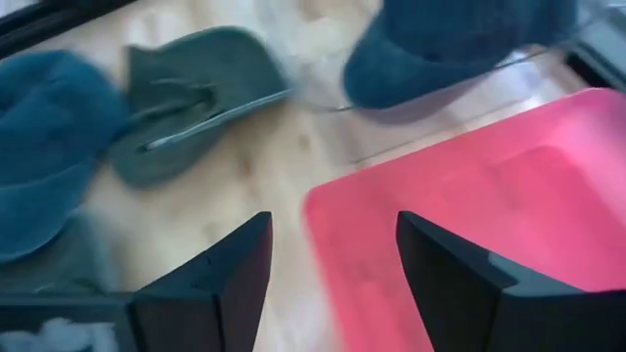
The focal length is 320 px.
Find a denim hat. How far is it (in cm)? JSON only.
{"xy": [64, 111], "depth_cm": 32.9}
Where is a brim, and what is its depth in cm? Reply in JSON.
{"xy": [37, 201], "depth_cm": 32.8}
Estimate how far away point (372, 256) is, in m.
0.281
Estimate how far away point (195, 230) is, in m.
0.322
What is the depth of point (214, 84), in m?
0.382
